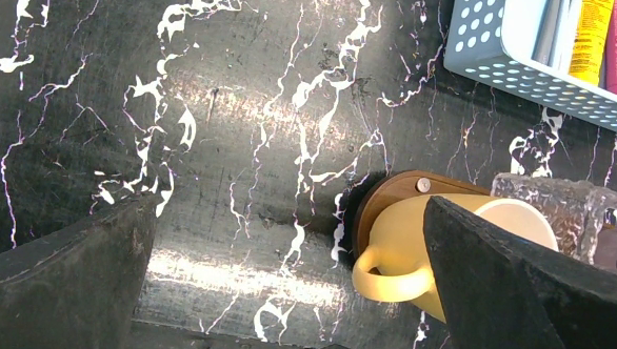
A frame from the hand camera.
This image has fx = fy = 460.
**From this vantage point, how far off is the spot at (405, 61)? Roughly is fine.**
0.38 m

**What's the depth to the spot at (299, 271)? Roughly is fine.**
0.35 m

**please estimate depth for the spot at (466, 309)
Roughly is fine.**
0.12 m

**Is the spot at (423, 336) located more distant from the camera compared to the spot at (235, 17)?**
yep

